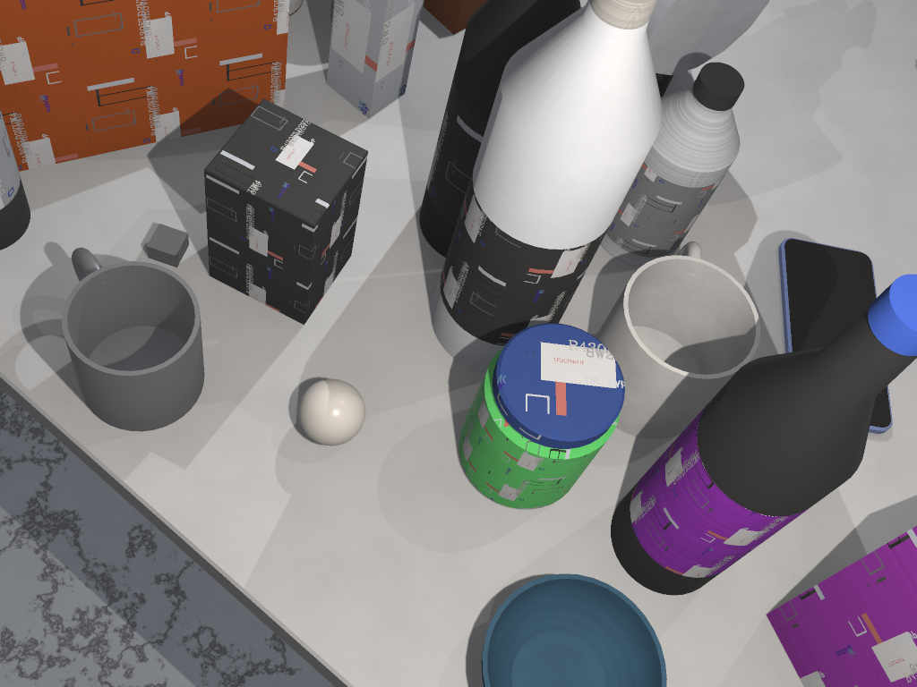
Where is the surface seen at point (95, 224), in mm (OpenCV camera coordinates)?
(-254, -84, 719)

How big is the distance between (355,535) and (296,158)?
236 mm

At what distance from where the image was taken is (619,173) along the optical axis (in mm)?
535

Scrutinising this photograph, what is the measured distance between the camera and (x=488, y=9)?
23.44 inches

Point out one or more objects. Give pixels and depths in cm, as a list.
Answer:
- jar (541, 415): 58.3 cm
- bottle (548, 176): 53.4 cm

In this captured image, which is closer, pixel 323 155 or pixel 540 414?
pixel 540 414

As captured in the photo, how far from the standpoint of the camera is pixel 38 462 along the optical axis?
126.5cm

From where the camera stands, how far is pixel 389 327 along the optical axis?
722 millimetres

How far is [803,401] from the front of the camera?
0.479 meters

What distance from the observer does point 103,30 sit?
65.3 centimetres

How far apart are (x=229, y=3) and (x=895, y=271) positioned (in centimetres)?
55.3

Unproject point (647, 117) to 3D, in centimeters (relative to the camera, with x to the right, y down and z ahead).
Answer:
(9.5, -11.4, 52.1)

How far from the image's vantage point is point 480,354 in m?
0.699

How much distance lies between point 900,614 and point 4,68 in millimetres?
616

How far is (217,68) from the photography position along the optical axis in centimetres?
72.3

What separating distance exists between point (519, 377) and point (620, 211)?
0.213 m

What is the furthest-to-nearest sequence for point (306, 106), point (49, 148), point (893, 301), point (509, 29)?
point (306, 106), point (49, 148), point (509, 29), point (893, 301)

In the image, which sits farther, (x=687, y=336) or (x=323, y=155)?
(x=687, y=336)
